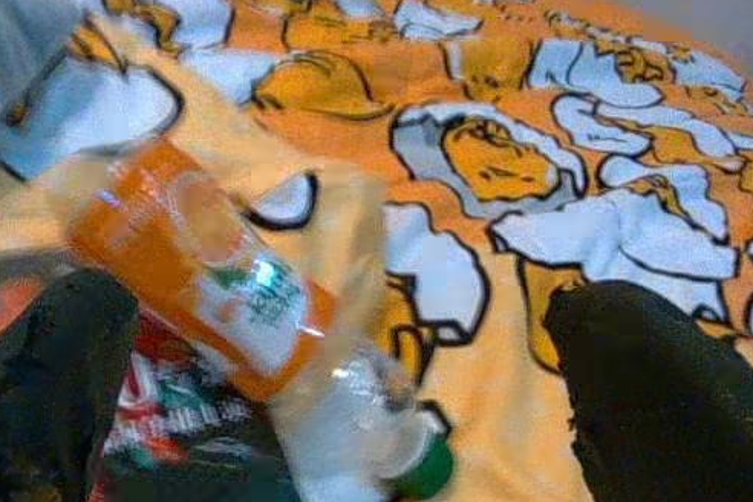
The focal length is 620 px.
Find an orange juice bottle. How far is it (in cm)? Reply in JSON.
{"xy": [166, 230], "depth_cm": 20.6}
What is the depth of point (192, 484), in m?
0.220
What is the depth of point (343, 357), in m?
0.283
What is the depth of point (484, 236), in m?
0.404
